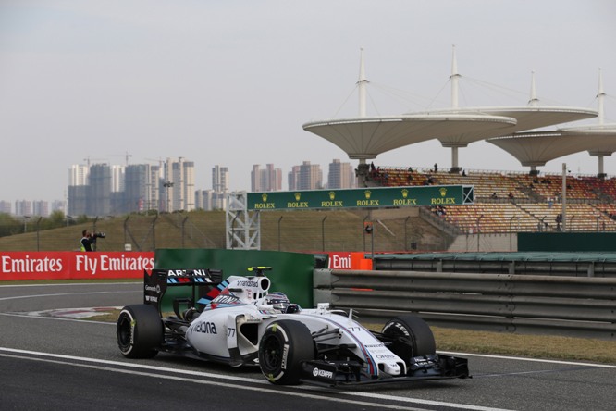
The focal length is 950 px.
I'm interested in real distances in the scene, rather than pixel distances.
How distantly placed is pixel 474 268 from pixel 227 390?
8833mm

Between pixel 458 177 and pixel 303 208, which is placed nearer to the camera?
pixel 303 208

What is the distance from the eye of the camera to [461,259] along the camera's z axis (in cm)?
1672

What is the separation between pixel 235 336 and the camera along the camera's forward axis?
31.4 feet

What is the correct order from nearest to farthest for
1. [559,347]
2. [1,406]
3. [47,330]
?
1. [1,406]
2. [559,347]
3. [47,330]

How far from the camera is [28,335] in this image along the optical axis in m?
13.3

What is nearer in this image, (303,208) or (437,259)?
(437,259)

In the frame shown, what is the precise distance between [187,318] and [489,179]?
64.1 m

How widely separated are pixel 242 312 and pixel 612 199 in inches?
2886

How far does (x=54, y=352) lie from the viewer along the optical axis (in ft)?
36.9

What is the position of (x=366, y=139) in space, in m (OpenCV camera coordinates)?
(4.19, -4.71, 67.81)

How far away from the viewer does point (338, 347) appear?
8672 mm

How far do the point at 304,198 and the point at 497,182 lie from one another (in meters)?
34.0

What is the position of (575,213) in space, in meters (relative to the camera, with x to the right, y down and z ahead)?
(19.24, 0.57, 68.38)

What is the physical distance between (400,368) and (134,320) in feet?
11.4

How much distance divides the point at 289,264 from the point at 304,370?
7.32 meters

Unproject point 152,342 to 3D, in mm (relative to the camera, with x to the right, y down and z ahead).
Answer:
(-1711, 1508, 10445)

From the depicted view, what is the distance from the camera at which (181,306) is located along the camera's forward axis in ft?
55.4

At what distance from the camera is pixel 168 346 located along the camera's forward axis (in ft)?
34.4

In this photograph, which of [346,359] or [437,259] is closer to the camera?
[346,359]

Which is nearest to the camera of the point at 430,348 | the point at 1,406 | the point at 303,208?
the point at 1,406

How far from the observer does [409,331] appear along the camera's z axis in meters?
9.16

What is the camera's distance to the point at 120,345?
1080 centimetres
